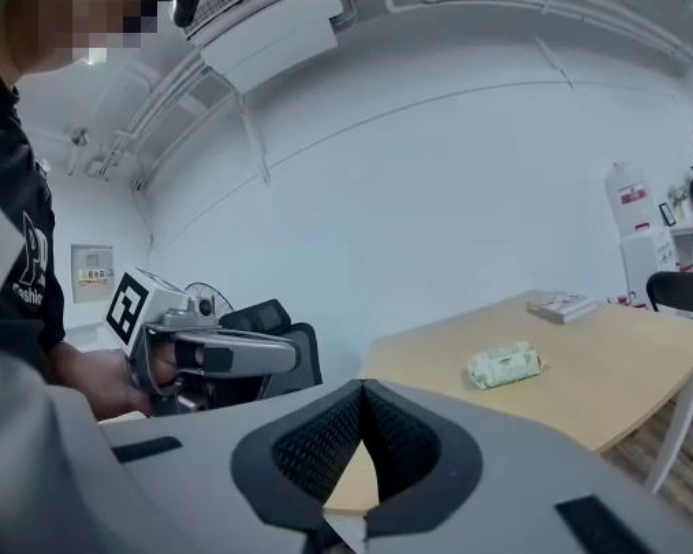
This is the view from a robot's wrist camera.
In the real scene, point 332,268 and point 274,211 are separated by sixty-three centimetres, point to point.
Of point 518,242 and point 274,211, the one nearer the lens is point 518,242.
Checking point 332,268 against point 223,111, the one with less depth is point 332,268.
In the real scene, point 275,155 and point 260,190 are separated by thirty centimetres, point to point.
